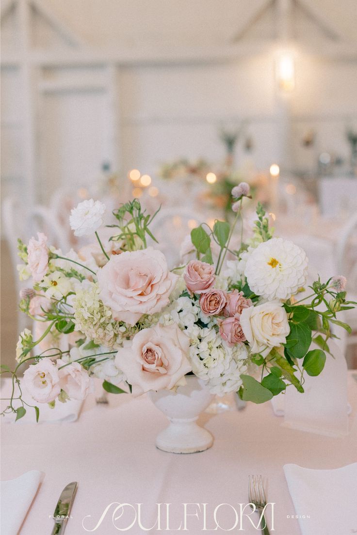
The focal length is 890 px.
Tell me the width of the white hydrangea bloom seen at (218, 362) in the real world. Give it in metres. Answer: 0.11 metres.
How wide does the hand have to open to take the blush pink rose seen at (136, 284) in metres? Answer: 0.11 metres.
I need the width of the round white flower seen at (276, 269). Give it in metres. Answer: 0.10 metres.
